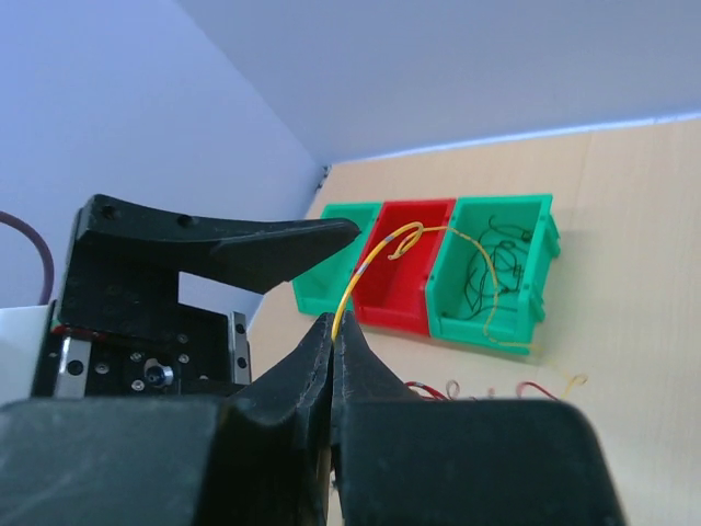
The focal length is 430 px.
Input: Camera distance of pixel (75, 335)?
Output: 18 centimetres or so.
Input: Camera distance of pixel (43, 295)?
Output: 57 centimetres or so.
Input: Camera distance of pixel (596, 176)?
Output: 57 centimetres or so.
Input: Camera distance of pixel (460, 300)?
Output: 57 centimetres or so.
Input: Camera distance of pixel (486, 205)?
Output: 55 centimetres or so.
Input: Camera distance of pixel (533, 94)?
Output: 61 centimetres or so.
